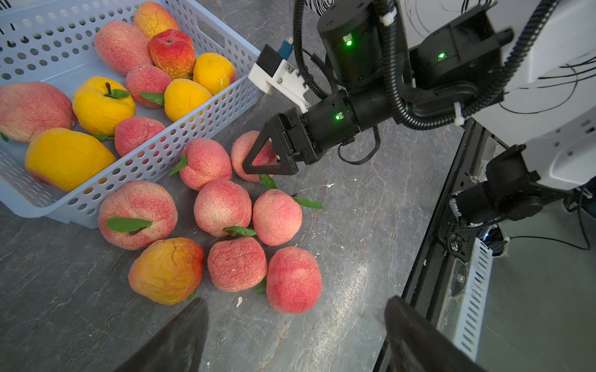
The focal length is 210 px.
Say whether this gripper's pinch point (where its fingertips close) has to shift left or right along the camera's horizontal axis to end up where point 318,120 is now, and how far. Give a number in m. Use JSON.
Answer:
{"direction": "right", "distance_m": 0.027}

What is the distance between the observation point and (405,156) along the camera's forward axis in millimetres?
456

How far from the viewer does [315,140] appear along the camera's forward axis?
26.3cm

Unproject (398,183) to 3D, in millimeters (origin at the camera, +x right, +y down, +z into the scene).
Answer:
(205, -7, 419)

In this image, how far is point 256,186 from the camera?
0.341 m

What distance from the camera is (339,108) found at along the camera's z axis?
0.799 ft

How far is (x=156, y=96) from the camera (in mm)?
302

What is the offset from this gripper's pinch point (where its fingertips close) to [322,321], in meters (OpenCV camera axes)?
(0.037, 0.120, 0.189)

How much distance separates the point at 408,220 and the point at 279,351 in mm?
296

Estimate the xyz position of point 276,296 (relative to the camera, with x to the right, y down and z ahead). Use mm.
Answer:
(-22, 115, 235)

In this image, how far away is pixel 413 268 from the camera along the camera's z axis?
35.8 centimetres

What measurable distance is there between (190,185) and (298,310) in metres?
0.198

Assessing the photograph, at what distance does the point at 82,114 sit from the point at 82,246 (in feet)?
0.498

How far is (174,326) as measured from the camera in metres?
0.074

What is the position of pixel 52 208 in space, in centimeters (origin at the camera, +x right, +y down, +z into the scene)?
(-22.2, 1.8, 19.0)

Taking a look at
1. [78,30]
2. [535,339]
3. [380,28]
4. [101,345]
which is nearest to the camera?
[380,28]

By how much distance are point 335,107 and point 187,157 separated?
19.3 cm

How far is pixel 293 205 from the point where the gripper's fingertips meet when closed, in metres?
0.177

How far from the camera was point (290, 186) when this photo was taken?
355mm

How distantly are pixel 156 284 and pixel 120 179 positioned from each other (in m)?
0.123

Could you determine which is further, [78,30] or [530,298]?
[530,298]

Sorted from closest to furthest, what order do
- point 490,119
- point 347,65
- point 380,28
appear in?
point 380,28
point 347,65
point 490,119

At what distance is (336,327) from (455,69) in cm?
30.7

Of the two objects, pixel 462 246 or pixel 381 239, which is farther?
pixel 462 246

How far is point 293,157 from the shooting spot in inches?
9.99

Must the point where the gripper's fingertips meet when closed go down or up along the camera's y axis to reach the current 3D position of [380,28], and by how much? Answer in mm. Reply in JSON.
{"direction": "up", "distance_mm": 173}

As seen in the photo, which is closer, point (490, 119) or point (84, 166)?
point (84, 166)
